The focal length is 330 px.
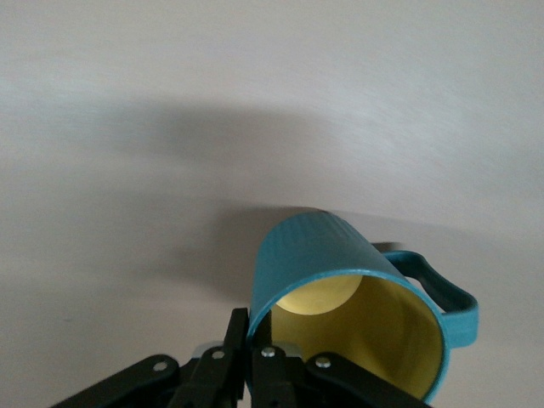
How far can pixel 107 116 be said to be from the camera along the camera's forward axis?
22.6 cm

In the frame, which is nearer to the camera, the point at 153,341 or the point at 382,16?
the point at 382,16

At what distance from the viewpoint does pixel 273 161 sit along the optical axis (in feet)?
0.74

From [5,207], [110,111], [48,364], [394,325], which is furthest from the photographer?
[48,364]

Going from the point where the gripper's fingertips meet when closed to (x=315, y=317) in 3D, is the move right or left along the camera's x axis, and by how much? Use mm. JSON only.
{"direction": "right", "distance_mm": 39}

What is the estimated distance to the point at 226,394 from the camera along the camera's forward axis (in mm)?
100

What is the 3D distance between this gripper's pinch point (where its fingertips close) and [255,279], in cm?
2.3

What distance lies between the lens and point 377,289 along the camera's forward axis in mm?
197

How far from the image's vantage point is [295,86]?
0.21 meters

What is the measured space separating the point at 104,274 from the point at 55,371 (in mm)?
106

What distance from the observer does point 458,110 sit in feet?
0.69

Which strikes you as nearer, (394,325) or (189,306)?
(394,325)

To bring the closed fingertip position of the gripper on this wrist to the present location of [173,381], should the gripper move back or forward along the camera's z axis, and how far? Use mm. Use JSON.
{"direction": "back", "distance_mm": 57}

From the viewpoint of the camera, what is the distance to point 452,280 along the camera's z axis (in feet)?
0.78

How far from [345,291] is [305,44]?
0.16 metres

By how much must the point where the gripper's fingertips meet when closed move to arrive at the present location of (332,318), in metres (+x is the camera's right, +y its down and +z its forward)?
(0.049, 0.014, 0.051)

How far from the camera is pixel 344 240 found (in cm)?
16.4

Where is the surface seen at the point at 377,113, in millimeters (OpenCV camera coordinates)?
(68, -60, 214)

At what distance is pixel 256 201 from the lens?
0.763ft

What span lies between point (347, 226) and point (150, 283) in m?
0.16

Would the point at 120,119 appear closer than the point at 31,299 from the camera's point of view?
Yes

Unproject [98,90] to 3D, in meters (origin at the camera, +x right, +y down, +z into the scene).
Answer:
(-0.120, -0.078, 0.222)

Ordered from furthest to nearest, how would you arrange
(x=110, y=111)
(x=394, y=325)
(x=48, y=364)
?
1. (x=48, y=364)
2. (x=110, y=111)
3. (x=394, y=325)

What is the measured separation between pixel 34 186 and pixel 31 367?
15.9 cm

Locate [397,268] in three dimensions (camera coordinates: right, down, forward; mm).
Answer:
(80, 41, 213)

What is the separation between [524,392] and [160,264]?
0.975 ft

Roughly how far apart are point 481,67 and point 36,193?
12.49 inches
